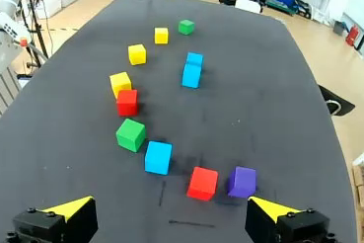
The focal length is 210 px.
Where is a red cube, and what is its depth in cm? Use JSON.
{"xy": [202, 184], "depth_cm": 23.7}
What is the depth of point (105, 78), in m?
0.38
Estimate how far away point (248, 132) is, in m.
0.33
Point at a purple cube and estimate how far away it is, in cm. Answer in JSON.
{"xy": [242, 182], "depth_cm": 24.3}
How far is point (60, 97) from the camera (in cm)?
34.6
